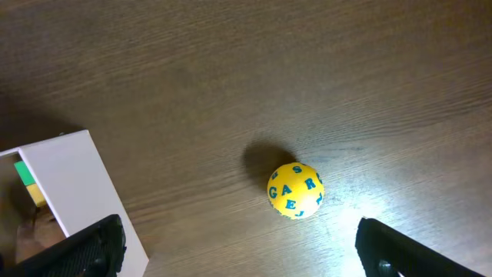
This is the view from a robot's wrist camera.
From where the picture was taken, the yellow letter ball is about 10.4 inches away.
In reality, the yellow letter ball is 2.4 inches wide.
